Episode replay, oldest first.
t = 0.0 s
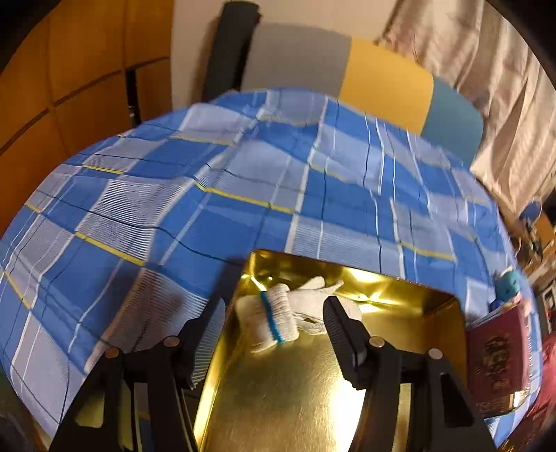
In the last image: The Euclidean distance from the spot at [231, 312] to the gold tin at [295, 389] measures 102 millimetres.
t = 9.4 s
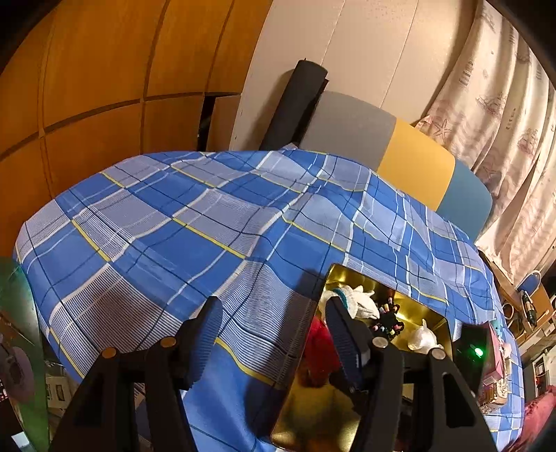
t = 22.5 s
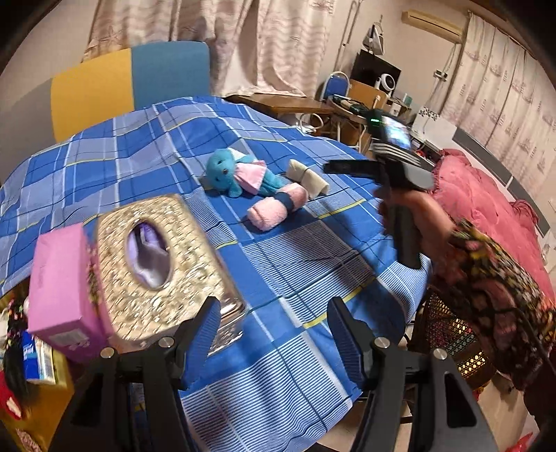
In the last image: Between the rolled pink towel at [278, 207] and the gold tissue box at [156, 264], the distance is 235 millimetres.
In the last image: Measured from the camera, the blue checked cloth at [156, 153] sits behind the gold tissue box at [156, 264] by 337 millimetres.
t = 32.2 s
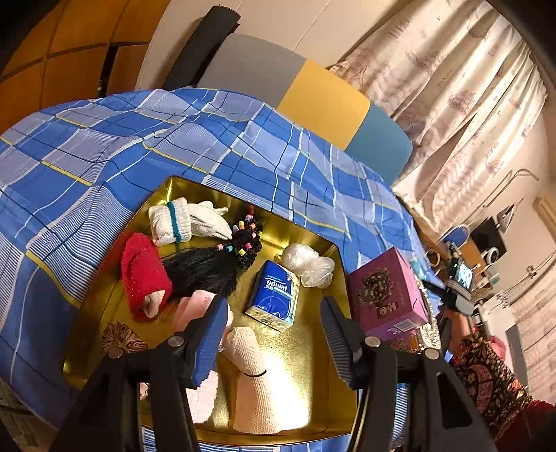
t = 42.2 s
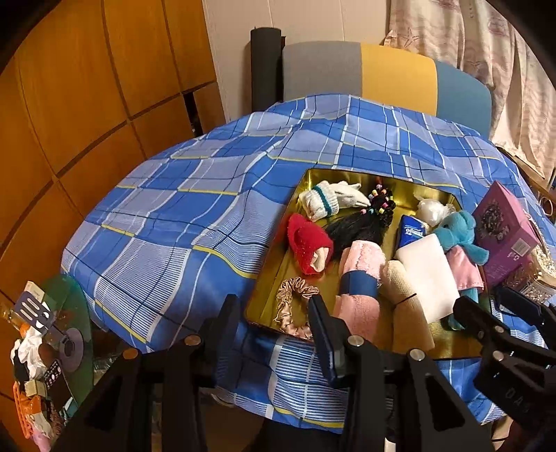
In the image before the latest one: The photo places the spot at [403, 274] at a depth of 226 millimetres.
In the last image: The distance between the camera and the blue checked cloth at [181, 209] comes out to 399 millimetres.
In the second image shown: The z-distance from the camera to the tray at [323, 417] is 193 millimetres.
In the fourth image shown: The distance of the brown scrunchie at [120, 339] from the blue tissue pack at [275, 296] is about 172 millimetres.
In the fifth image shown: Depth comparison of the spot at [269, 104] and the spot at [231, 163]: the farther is the spot at [269, 104].
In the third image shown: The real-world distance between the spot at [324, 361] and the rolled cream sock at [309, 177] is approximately 359 millimetres.
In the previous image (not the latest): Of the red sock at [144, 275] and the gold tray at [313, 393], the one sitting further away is the gold tray.
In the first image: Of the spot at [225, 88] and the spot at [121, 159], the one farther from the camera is the spot at [225, 88].
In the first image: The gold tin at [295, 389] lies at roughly 172 millimetres from the camera.
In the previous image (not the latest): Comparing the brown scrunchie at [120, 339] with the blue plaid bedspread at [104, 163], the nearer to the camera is the brown scrunchie.
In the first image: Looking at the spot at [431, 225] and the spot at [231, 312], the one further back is the spot at [431, 225].
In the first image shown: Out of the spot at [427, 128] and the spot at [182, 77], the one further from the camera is the spot at [182, 77].
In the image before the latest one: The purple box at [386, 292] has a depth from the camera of 234 millimetres.
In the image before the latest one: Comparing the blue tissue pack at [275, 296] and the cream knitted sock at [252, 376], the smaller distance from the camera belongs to the cream knitted sock.
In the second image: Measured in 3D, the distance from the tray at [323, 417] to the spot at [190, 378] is 227 millimetres.
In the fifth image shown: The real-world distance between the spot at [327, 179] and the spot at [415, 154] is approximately 390 millimetres.
